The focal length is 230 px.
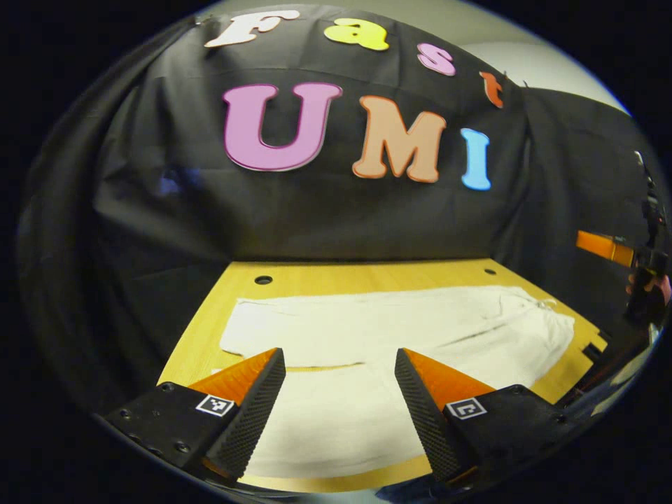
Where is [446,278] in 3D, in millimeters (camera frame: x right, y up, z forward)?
(346, -92, 634)

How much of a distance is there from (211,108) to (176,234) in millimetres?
416

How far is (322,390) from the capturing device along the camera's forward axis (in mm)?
289

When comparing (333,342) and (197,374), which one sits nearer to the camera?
(197,374)

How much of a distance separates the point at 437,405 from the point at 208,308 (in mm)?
521

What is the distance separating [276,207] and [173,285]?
0.481 metres

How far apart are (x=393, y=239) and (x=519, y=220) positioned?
1.654ft

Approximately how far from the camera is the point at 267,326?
0.426 metres

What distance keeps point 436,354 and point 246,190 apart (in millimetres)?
604

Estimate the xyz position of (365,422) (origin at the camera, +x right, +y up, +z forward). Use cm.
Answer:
(3.8, -27.5, 22.8)

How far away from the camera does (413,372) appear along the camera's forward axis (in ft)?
0.375

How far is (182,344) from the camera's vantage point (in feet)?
1.097

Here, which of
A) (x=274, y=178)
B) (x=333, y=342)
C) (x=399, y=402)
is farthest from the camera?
(x=274, y=178)

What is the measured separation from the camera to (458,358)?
329mm

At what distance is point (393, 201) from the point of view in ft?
1.927

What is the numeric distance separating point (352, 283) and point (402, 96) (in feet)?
2.002

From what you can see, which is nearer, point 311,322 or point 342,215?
point 311,322

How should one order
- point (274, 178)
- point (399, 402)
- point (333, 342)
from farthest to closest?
point (274, 178), point (333, 342), point (399, 402)

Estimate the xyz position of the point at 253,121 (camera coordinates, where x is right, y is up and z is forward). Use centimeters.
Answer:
(-20.5, 36.0, 43.1)

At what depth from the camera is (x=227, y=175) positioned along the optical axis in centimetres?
49.4

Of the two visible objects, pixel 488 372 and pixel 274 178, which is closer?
pixel 488 372

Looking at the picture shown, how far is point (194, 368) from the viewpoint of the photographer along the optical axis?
287mm

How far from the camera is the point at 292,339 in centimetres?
39.7
